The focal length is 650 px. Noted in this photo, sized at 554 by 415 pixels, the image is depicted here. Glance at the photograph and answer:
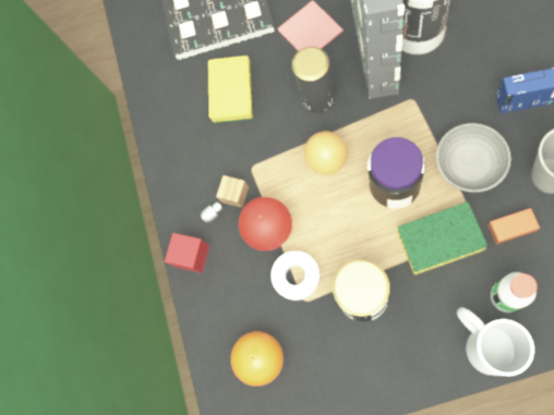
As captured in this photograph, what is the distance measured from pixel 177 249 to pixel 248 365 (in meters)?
0.200

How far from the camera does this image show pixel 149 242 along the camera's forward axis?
192.8 cm

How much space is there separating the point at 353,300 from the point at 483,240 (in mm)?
221

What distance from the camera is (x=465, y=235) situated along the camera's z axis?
92.6cm

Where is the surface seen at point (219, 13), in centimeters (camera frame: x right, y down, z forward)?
(-9.7, -33.0, 108.8)

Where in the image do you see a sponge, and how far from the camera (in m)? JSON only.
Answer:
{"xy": [230, 89], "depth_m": 1.039}

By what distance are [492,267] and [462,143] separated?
19.2 centimetres

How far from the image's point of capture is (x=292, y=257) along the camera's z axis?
3.168 feet

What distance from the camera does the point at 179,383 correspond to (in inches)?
70.63

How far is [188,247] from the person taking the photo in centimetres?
96.0

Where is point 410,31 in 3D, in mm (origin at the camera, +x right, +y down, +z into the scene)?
(203, -268, 969)

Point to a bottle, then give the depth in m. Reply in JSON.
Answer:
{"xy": [514, 292], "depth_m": 0.813}

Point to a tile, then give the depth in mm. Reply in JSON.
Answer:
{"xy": [310, 28], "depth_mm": 1070}

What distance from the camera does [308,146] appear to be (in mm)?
966

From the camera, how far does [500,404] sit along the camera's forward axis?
66.01 inches

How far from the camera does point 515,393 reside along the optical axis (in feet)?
5.503

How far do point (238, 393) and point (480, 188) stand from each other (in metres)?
0.463

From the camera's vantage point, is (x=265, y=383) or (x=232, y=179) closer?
(x=265, y=383)
